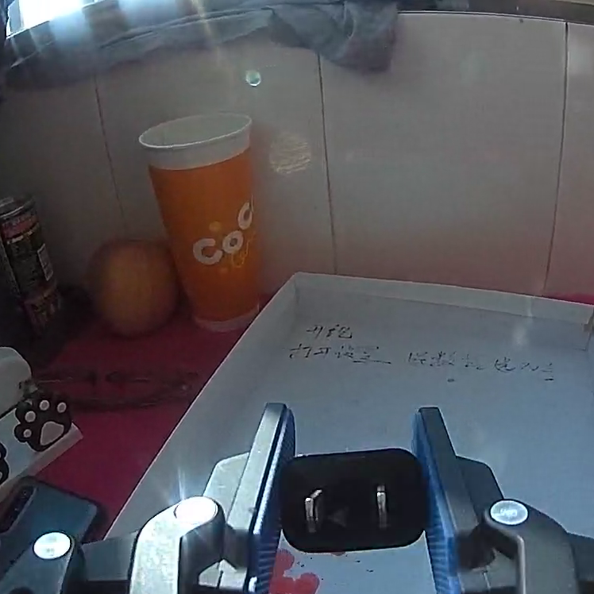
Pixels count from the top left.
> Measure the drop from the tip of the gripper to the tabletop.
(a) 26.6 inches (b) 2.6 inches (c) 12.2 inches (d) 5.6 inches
d
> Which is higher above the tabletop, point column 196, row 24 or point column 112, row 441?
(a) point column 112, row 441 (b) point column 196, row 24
b
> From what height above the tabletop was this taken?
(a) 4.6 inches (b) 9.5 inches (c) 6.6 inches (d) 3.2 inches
b
